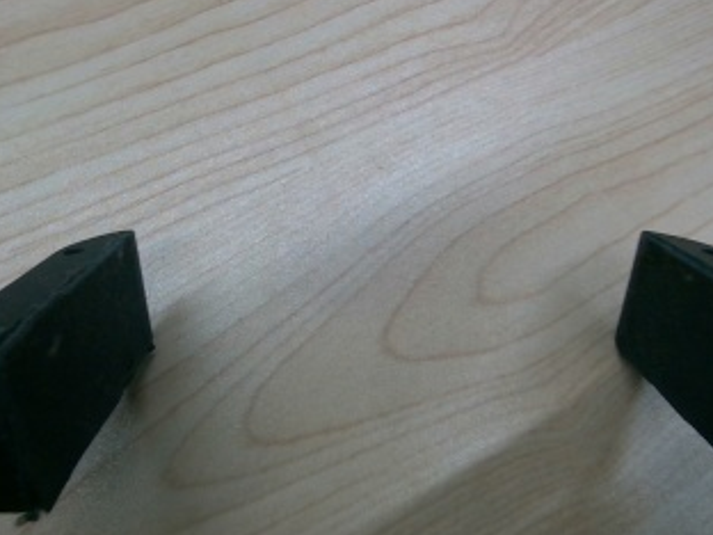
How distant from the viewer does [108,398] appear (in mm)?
73

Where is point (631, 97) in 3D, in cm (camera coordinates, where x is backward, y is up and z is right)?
(-12.1, 4.2, 6.7)

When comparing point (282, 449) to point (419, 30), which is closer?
point (282, 449)

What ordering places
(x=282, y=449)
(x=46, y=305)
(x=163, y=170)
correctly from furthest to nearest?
(x=163, y=170), (x=282, y=449), (x=46, y=305)

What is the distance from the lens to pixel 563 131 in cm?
11.7

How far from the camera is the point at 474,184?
11.1cm

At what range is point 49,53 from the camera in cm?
12.2

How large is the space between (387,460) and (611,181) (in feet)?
0.257

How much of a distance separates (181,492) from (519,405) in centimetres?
6.3

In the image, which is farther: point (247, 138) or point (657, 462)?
point (247, 138)

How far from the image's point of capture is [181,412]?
91 millimetres

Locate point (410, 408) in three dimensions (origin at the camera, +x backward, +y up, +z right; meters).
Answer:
(-0.093, -0.026, 0.010)

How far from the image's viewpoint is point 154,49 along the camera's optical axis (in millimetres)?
124

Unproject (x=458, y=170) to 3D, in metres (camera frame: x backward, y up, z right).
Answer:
(-0.112, 0.022, 0.023)

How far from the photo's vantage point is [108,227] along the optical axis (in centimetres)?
10.5

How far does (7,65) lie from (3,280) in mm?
58

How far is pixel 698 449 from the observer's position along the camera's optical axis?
0.300 feet

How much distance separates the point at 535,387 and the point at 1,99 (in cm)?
13.7

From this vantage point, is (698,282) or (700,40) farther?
(700,40)

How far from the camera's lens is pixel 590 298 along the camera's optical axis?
4.01 inches

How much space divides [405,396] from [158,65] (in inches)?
3.88

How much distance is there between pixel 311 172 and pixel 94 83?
0.059 meters

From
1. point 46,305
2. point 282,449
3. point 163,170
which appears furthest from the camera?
point 163,170
